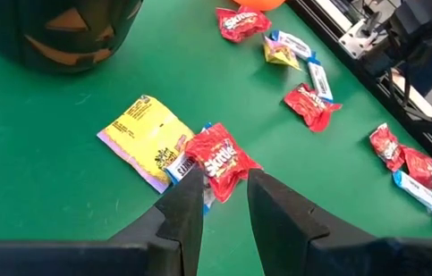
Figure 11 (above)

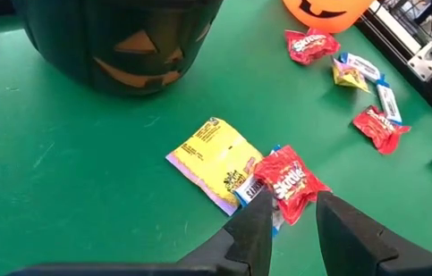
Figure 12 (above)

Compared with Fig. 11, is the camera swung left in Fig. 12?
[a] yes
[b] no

a

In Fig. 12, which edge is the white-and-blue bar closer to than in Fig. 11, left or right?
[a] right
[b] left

a

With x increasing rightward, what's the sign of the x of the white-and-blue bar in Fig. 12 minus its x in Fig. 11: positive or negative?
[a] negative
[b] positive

b

